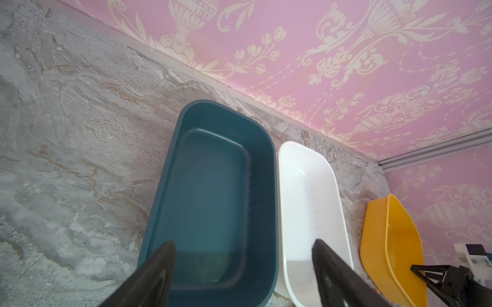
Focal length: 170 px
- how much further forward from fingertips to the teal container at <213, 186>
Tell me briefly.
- 16.6 centimetres along the approach axis.
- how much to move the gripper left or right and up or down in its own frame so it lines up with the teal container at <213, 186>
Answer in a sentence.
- To line the gripper up with the teal container at <213, 186> in its own frame, it should move 4.8 centimetres to the left and 8.7 centimetres down.
